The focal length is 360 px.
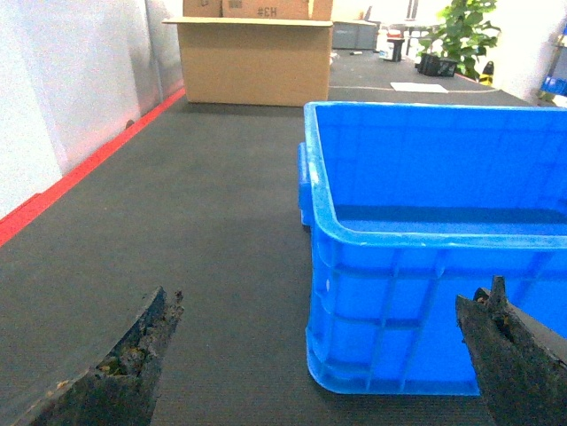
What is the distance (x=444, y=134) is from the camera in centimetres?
51.1

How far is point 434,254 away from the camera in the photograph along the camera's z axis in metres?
0.23

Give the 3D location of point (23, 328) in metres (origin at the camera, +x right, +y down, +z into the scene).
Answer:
(-0.274, 0.109, 0.367)

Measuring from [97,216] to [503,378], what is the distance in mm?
593

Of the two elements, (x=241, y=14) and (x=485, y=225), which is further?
(x=241, y=14)

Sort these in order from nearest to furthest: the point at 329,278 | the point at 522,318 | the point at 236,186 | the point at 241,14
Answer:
the point at 522,318 → the point at 329,278 → the point at 236,186 → the point at 241,14

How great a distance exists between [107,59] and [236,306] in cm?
78.5

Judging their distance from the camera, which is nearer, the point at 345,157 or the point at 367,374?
the point at 367,374

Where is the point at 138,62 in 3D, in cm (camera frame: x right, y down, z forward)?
(-44.1, -46.2, 103.6)

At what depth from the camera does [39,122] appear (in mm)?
651

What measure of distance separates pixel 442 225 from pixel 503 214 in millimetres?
108

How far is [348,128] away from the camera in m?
0.51

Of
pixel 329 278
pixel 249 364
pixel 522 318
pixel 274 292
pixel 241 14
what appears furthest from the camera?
pixel 241 14

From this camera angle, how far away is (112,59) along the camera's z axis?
2.943 feet

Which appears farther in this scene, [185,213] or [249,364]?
[185,213]

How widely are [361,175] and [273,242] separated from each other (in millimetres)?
171

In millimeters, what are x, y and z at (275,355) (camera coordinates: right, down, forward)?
(-15, 129, 347)

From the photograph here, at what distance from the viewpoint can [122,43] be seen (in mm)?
940

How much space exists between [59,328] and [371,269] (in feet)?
1.08

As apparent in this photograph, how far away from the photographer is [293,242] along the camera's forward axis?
509 mm

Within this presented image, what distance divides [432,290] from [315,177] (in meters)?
0.12

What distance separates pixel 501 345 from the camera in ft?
0.28

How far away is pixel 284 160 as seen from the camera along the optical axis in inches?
30.66
